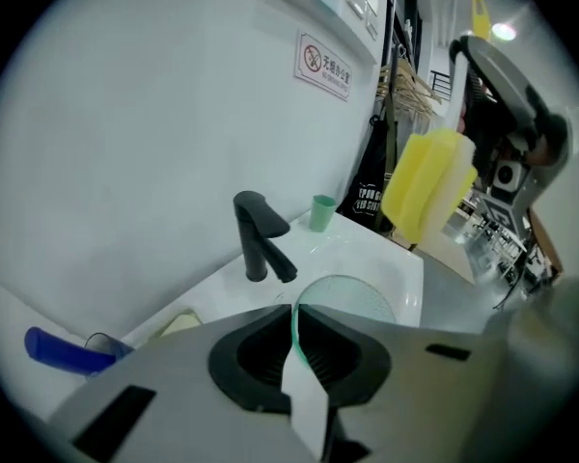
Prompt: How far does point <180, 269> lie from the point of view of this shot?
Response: approx. 24.8 centimetres

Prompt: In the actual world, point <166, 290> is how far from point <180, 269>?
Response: approx. 6.0 centimetres

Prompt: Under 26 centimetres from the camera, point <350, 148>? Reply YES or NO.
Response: NO

